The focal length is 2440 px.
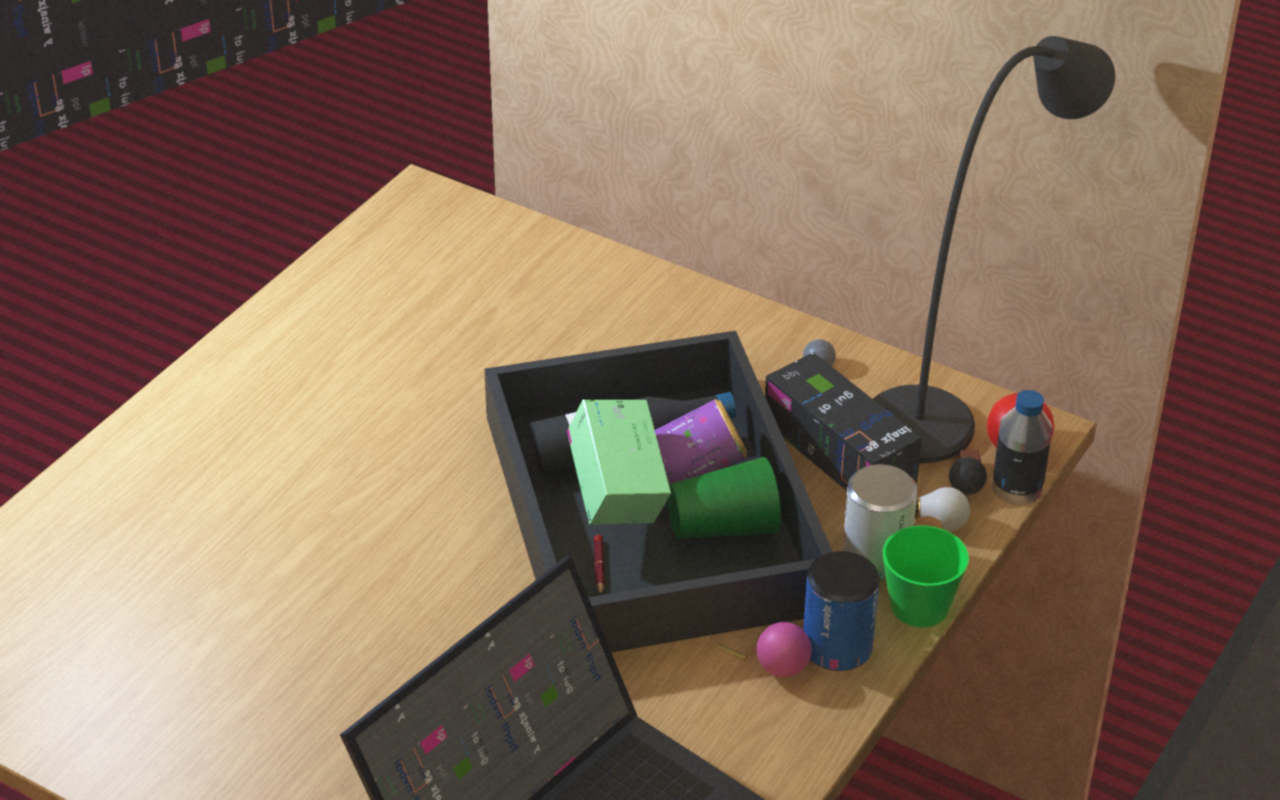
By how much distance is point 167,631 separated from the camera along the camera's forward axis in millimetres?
2590

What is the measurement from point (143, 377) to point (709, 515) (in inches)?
77.27

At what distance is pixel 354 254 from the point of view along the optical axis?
3.091 m

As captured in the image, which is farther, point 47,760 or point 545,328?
point 545,328

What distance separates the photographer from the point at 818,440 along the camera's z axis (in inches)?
108.93

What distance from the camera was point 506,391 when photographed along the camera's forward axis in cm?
281.9

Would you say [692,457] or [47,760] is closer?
[47,760]

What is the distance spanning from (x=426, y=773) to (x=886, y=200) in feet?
3.709

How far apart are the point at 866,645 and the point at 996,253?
0.715 meters

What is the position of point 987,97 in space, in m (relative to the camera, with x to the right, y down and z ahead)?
(0.369, -0.322, 2.598)

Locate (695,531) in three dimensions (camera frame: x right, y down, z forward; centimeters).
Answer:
(6.0, 14.3, 265.2)

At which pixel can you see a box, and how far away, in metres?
(618, 461), 2.617 metres

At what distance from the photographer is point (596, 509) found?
2614 millimetres

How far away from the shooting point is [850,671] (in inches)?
100.47

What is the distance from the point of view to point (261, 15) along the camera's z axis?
16.701 ft

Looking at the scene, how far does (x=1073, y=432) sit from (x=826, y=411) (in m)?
0.306

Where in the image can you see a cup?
(726, 502)

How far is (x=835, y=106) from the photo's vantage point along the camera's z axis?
3067 millimetres
